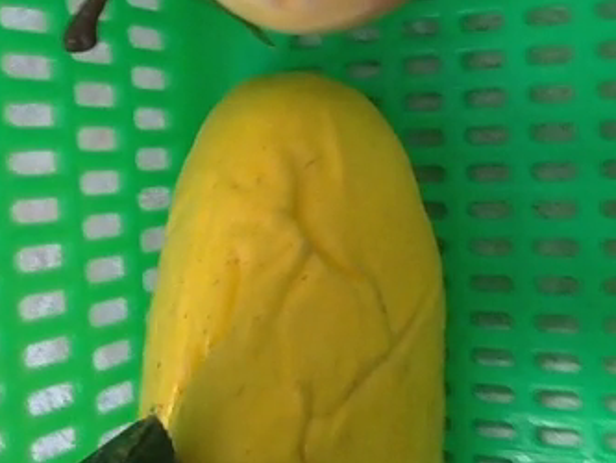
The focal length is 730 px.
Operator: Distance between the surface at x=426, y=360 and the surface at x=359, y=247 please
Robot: Somewhere around 0.021 meters.
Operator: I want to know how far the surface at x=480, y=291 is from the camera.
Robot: 0.129 meters, roughly.
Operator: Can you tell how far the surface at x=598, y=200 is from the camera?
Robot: That's 0.118 meters.
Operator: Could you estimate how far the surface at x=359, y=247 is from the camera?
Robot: Somewhere near 0.103 meters.
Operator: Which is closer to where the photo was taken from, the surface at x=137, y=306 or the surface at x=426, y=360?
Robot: It looks like the surface at x=426, y=360 is nearer.
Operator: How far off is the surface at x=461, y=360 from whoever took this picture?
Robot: Approximately 0.132 meters.
